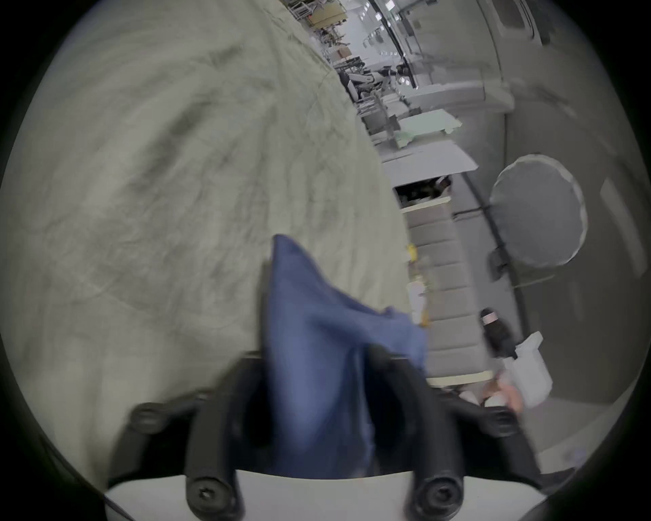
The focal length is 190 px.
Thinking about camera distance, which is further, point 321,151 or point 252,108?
point 321,151

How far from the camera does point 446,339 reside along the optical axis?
841mm

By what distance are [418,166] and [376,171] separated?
2819 mm

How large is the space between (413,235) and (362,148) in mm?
891

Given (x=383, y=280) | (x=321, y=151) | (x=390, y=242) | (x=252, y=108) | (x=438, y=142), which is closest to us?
(x=252, y=108)

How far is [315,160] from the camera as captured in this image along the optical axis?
182 mm

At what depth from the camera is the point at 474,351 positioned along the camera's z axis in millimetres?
735

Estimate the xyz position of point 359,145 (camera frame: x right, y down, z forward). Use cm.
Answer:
(8.9, -30.6, 44.4)

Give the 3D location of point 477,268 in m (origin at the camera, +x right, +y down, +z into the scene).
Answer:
(5.092, 0.248, 5.186)

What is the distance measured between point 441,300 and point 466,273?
0.219m

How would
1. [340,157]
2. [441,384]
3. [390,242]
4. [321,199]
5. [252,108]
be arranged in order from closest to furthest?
[252,108]
[321,199]
[340,157]
[390,242]
[441,384]

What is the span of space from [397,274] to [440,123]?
418.4cm

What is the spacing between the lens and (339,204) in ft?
0.717

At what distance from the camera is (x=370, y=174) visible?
1.544 feet

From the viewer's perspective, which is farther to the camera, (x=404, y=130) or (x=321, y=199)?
(x=404, y=130)

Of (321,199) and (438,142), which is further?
(438,142)

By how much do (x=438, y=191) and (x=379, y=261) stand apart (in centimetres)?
413.0

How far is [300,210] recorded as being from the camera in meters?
0.142

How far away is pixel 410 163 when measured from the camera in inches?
112.46

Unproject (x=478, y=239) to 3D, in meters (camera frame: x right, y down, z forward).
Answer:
(5.552, -0.778, 5.570)

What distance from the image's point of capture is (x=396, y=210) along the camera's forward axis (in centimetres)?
88.9

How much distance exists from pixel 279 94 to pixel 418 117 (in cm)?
485.9

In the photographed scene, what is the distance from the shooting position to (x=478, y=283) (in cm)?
499.5
